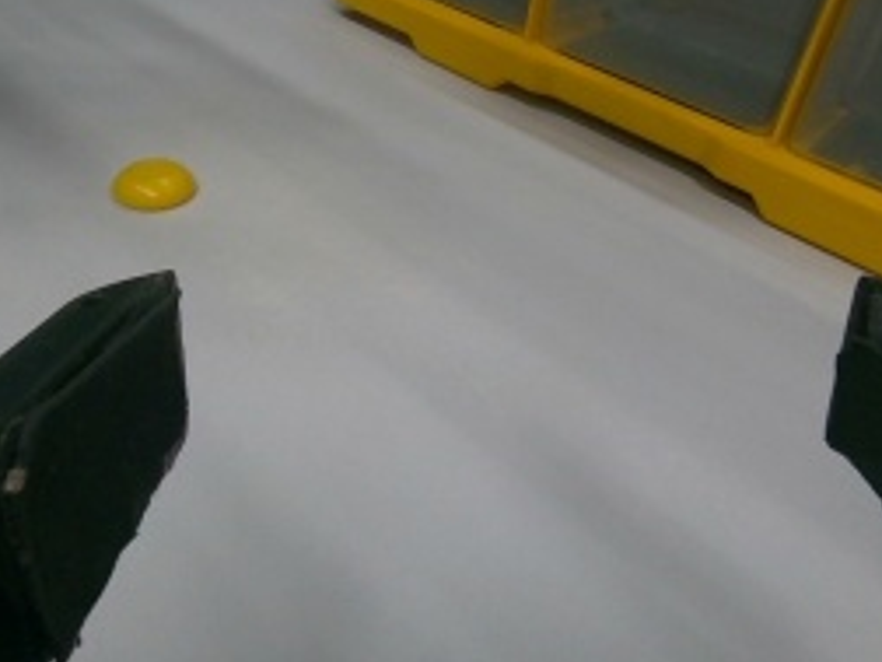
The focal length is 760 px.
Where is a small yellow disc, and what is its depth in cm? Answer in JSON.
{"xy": [155, 183], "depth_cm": 26.7}
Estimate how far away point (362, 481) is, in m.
0.184
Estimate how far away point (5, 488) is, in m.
0.062
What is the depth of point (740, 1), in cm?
28.0
